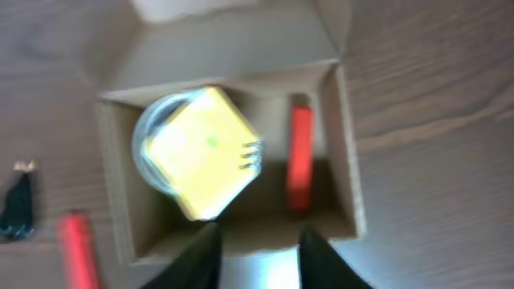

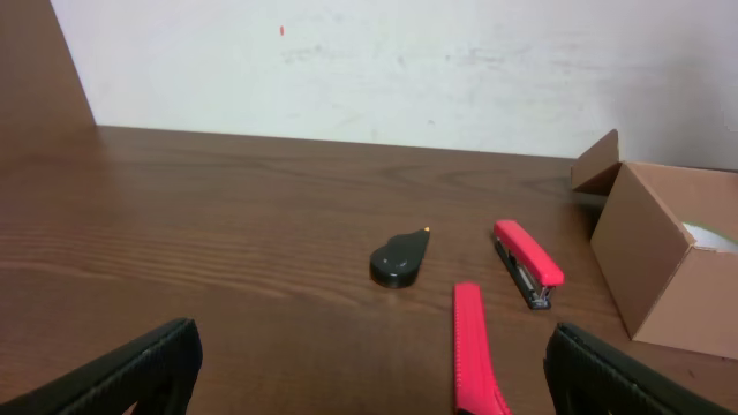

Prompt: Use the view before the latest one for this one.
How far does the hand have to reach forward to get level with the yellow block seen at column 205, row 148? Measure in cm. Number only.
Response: 11.8

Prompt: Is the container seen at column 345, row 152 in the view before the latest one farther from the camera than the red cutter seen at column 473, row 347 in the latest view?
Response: No

